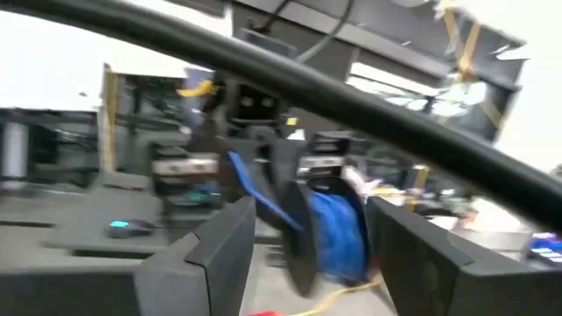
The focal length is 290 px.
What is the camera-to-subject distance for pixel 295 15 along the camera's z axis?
10.436 ft

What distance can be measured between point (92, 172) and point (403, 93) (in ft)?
12.791

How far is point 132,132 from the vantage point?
3.280 meters

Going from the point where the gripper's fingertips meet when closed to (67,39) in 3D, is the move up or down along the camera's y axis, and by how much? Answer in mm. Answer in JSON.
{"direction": "up", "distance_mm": 1032}

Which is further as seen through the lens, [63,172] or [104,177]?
[63,172]

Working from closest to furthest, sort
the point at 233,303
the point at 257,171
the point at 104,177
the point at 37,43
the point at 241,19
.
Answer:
1. the point at 233,303
2. the point at 257,171
3. the point at 104,177
4. the point at 37,43
5. the point at 241,19

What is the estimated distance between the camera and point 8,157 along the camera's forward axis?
7.904 feet

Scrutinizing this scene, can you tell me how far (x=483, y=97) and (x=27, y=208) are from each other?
5.681 meters

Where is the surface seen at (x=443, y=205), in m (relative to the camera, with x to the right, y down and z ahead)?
(1.522, 0.458, 2.735)

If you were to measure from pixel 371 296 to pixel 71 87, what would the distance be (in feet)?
10.480

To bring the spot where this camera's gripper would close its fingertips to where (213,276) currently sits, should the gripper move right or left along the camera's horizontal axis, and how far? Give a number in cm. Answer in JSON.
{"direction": "left", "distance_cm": 2.7}

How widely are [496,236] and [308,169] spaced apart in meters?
5.170

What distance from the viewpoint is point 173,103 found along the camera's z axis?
333.4 cm

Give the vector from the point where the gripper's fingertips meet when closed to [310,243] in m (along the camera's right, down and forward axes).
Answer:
(0.005, 0.035, 0.071)

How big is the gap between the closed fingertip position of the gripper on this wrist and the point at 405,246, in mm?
40

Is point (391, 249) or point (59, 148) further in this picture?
point (59, 148)

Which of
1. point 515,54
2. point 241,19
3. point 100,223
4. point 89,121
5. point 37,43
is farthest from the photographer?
point 515,54

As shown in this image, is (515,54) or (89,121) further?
(515,54)

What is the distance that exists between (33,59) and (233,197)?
288.0cm

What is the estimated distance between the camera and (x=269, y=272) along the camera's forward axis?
7.766ft

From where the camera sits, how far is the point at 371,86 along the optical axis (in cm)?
373.0

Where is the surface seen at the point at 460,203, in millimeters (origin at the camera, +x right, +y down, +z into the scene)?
(1685, 430, 2719)

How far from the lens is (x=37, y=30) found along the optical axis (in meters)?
2.188

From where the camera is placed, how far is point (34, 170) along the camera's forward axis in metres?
2.688

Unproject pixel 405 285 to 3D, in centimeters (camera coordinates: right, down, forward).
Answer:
(3.3, 3.5, 7.7)

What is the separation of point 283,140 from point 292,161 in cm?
2.2

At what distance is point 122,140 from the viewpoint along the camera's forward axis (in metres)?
3.275
